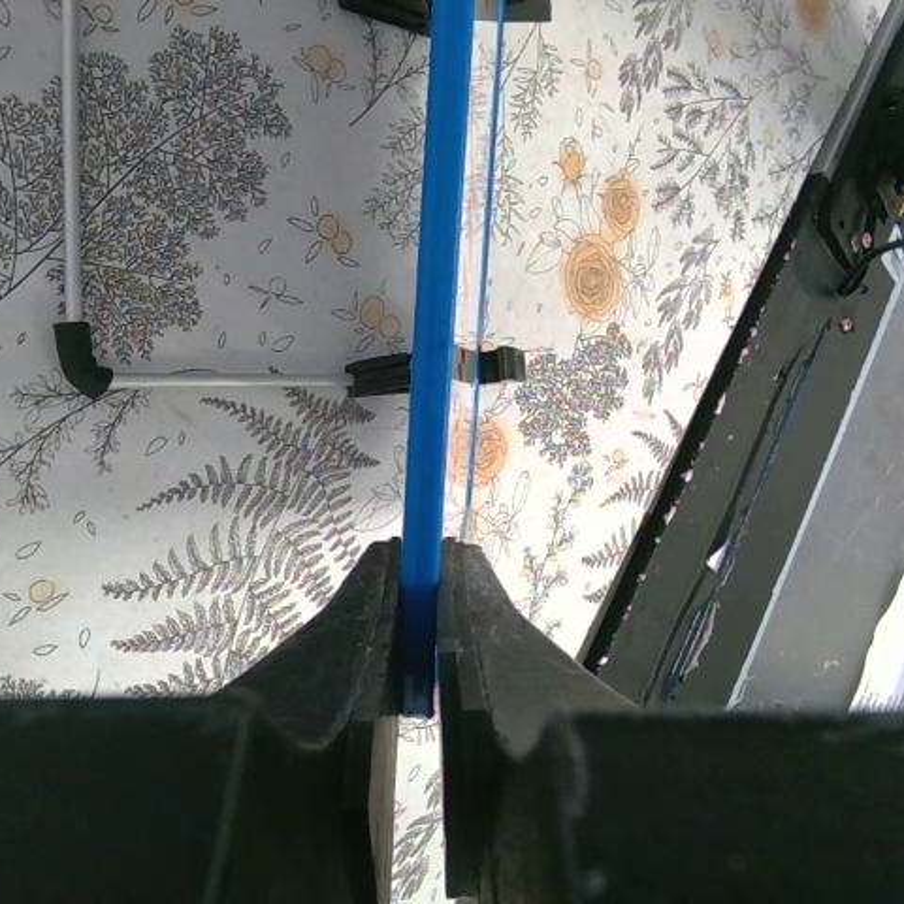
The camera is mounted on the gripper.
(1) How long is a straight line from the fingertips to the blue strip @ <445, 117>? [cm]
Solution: 7.6cm
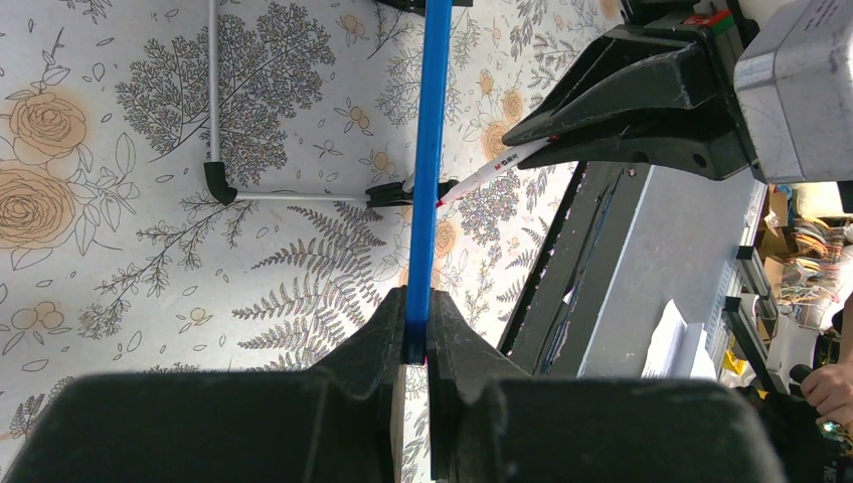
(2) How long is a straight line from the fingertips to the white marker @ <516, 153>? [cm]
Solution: 14.1cm
